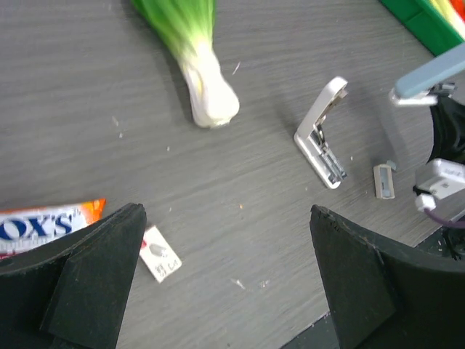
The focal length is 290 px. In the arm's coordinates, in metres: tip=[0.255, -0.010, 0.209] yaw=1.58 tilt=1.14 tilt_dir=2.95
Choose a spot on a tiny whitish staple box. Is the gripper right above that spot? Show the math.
Tiny whitish staple box: at (157, 254)
Where the gripper would land: (159, 227)
Error right in the picture: about -0.004 m
Error up in the picture: about -0.029 m
Picture right, in the arm's axes = (cos(yaw), sin(yaw)) = (cos(1.58), sin(1.58)) = (-0.009, 1.000)
Picture up, in the arm's axes = (-sin(yaw), cos(yaw)) = (-1.000, -0.009)
Move = error right * picture right + error up * picture up = -0.004 * (-0.009, 1.000) + (-0.029) * (-1.000, -0.009) = (0.029, -0.004) m
Goal = tip + move = (0.255, -0.010) + (0.029, -0.004) = (0.284, -0.014) m
Distance to move = sqrt(0.029^2 + (-0.004)^2) = 0.029 m
Lined up (within 0.02 m)? 0.029 >= 0.02, so no
